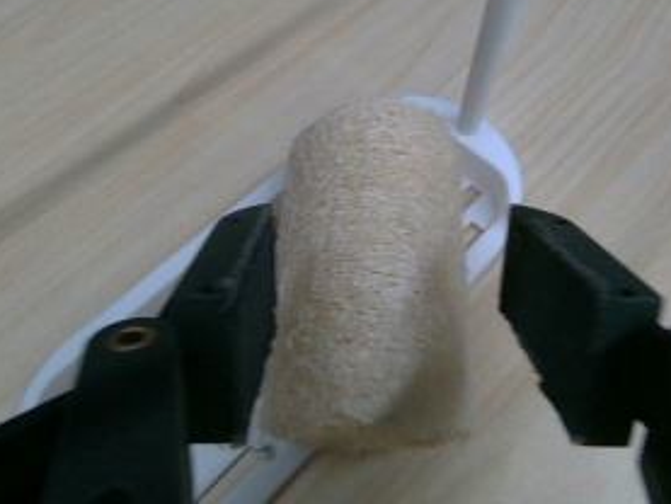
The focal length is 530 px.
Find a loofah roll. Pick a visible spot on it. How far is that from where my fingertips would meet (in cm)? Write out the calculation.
Where the fingertips would meet: at (391, 243), depth ≈ 11.2 cm
Loofah roll: at (364, 384), depth ≈ 10.6 cm
Ahead = object depth - fingertip depth = 10.6 - 11.2 = -0.6 cm
Right of the fingertips ≈ -0.6 cm
Down from the fingertips ≈ 2.8 cm
Total distance = sqrt(ahead^2 + right^2 + down^2) = sqrt((-0.6)^2 + (-0.6)^2 + 2.8^2) = 2.9 cm
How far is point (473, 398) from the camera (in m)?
0.148
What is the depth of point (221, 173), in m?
0.185
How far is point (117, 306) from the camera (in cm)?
14.5
